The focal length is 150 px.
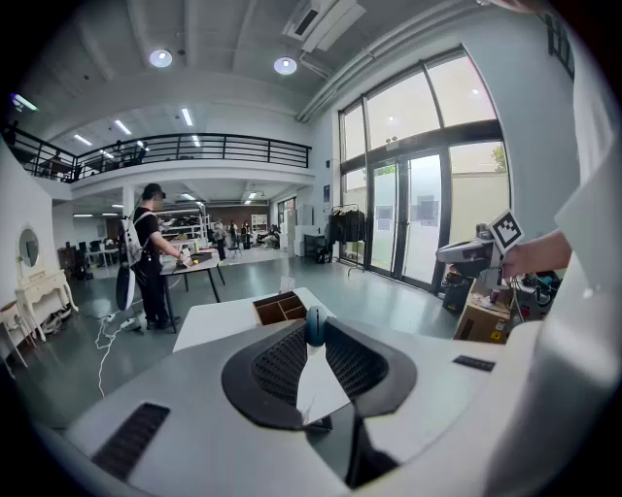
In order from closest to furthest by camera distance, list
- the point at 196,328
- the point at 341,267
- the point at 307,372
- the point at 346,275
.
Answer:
the point at 307,372 < the point at 196,328 < the point at 346,275 < the point at 341,267

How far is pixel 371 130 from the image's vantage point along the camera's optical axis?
2743 millimetres

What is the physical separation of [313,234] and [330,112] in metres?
3.71

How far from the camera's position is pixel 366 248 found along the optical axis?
10.664 ft

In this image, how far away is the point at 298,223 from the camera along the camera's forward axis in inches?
190.17

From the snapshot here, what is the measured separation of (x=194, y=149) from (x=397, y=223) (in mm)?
5298

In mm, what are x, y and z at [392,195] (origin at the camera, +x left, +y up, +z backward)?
(-1572, 1025, -2631)

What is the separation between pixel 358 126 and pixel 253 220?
5378 mm

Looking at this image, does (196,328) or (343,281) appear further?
(343,281)

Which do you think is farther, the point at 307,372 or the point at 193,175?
the point at 193,175

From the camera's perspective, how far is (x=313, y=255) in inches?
173.37

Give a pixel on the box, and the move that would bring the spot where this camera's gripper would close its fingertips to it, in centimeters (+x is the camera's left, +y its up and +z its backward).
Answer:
(281, 308), offset (13.5, -19.4, -44.9)

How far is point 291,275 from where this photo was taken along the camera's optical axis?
10.679 feet

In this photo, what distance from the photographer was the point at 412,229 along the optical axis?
7.803 feet

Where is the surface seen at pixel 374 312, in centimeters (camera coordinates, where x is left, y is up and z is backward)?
(-84.7, -89.9, -183.8)

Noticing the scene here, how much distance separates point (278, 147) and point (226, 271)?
3.84 m

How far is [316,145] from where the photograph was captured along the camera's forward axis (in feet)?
13.40

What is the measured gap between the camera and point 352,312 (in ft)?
6.18
